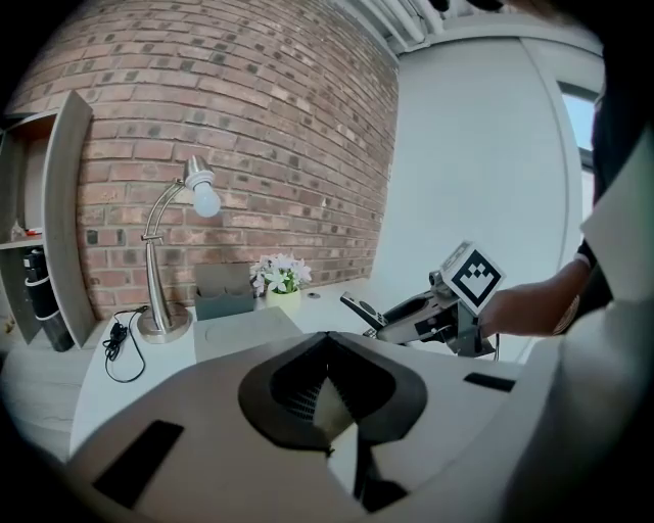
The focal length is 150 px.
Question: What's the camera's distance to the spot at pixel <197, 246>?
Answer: About 386 millimetres.

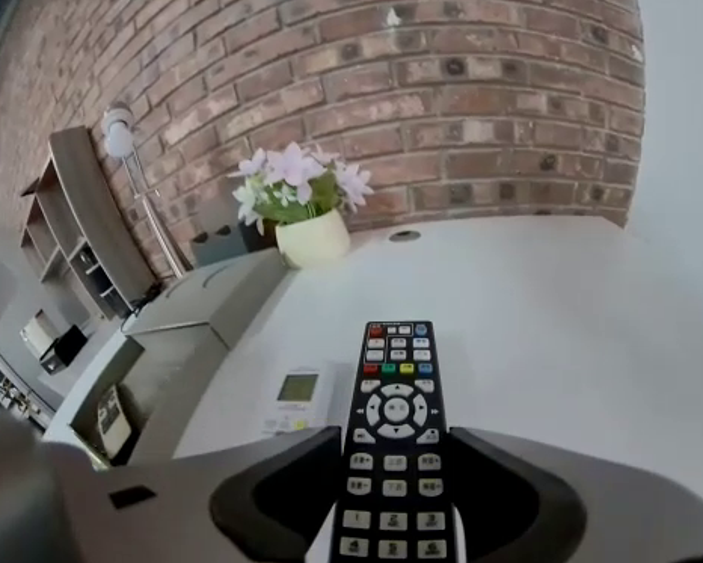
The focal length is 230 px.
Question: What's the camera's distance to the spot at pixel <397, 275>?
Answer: About 310 millimetres.

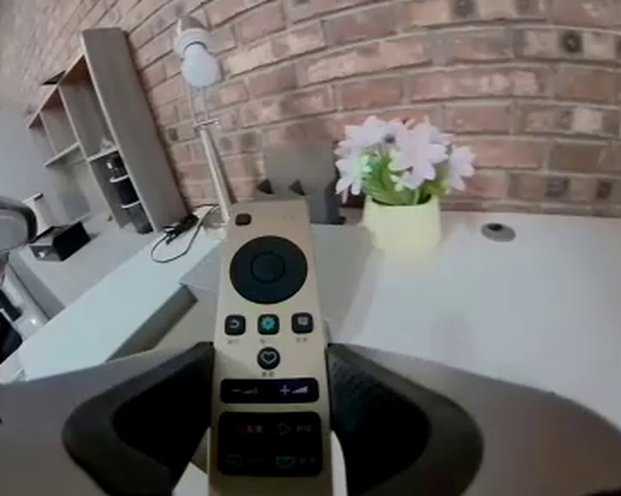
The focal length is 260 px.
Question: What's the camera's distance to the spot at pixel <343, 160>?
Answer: About 361 millimetres.

